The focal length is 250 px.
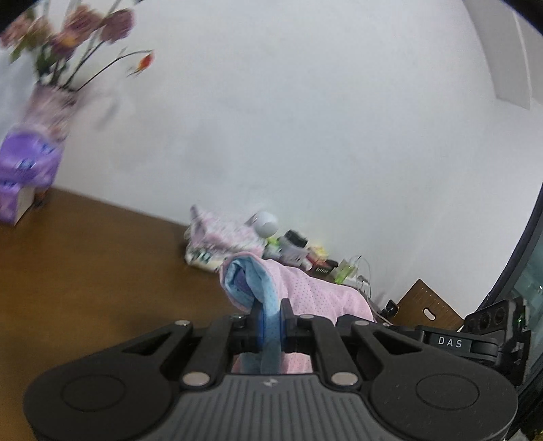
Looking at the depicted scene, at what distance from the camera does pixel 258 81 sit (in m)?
0.579

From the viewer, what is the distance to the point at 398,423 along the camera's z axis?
0.134ft

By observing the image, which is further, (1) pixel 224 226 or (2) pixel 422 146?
(2) pixel 422 146

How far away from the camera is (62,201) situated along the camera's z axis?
428 mm

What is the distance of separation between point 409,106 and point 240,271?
1.079m

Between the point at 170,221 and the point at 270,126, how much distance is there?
38.9 centimetres

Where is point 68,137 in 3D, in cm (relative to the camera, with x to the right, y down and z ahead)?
(-50.3, -26.5, 43.1)

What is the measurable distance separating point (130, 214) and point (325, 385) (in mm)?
647

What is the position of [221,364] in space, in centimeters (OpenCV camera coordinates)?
(-1.5, 3.5, 6.7)

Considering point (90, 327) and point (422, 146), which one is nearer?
point (90, 327)

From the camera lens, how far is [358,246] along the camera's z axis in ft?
3.761

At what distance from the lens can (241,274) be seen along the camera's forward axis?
5.65 inches

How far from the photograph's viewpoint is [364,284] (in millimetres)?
1070

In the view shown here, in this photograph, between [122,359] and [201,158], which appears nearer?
[122,359]

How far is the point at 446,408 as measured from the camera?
40 mm

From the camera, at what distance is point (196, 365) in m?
0.065

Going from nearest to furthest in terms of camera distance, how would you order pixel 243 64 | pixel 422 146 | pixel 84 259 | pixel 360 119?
pixel 84 259 → pixel 243 64 → pixel 360 119 → pixel 422 146

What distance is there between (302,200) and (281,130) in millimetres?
265

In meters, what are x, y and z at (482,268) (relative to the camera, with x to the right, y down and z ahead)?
(1.383, 0.157, 1.233)

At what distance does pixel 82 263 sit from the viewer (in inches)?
13.56

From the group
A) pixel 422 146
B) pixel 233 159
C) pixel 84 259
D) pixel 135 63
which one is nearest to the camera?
pixel 84 259

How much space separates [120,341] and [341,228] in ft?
3.012

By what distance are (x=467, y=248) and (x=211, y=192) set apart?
1.575 meters
